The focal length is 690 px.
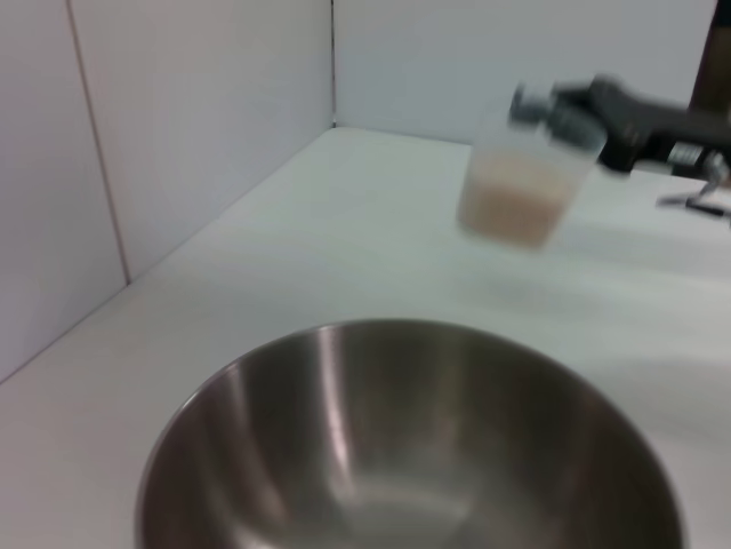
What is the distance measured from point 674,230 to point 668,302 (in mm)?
122

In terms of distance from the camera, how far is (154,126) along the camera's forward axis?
551mm

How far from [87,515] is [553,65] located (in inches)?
24.10

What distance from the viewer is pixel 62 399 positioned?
0.459 m

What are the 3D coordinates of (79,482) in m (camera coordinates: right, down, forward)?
(-0.160, 0.117, 0.403)

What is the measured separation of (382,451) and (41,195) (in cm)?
27.9

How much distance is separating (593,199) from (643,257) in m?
0.110

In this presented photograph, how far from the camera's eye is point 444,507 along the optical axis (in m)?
0.379

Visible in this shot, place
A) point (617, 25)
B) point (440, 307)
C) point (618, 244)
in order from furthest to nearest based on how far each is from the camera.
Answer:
point (617, 25), point (618, 244), point (440, 307)

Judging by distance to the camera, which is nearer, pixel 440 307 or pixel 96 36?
pixel 96 36

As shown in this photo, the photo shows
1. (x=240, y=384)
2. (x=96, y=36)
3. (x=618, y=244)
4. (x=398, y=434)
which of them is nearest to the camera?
(x=240, y=384)

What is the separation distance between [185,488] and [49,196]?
25.6 cm

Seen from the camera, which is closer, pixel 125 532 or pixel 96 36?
pixel 125 532

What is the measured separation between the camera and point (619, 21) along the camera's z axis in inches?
27.33

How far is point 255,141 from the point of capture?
27.57 inches

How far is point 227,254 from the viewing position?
2.004ft

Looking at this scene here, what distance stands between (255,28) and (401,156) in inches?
8.69

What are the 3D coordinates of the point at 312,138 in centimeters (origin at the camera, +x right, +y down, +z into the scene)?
(-5.4, -16.4, 82.2)

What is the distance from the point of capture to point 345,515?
0.374 metres

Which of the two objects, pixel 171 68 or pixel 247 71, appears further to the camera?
pixel 247 71

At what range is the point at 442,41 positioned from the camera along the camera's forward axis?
76.8 centimetres

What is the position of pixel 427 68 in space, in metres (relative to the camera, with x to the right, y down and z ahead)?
(0.079, -0.237, 0.790)

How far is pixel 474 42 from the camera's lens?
2.478ft
